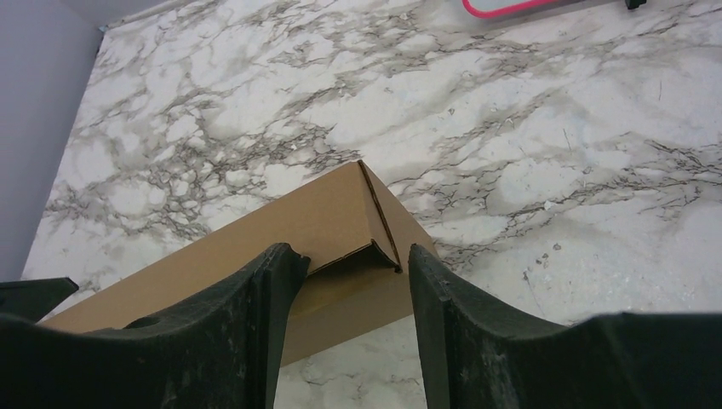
Under 3.6 cm from my fingertips to the box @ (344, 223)? Return JSON. Answer: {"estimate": true}
